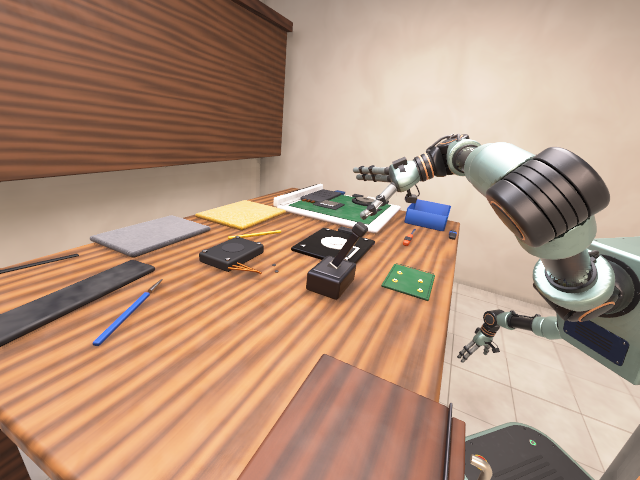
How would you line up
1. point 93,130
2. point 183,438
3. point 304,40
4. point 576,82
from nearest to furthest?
point 183,438 → point 93,130 → point 576,82 → point 304,40

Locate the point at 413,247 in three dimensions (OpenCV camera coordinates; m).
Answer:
(0.387, 0.031, 1.224)

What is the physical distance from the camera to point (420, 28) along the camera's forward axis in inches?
85.82

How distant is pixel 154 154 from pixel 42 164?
20.41 inches

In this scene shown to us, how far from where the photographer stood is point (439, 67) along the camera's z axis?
220.0 centimetres

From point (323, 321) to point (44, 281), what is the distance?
70.8cm

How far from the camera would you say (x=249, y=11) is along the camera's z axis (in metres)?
2.040

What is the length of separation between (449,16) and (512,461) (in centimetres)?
257.3

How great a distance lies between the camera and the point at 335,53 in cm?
248.8

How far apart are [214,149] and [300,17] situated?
1466mm

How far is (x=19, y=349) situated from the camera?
1.778 feet

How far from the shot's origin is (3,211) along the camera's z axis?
4.681ft

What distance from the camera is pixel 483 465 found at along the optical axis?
38.3 centimetres

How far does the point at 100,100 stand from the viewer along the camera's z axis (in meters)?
1.372

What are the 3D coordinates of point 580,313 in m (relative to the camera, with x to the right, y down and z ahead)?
(0.465, 0.131, 0.527)

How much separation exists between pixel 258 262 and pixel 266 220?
0.412 metres

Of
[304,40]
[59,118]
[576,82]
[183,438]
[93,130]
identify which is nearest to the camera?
[183,438]

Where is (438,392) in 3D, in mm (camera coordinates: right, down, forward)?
(222, 285, 553)

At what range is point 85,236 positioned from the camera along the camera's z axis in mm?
1781

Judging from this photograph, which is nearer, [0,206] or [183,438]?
[183,438]

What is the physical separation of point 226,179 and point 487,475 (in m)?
2.736

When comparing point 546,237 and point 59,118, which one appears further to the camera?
point 59,118

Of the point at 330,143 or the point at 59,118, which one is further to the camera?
the point at 330,143
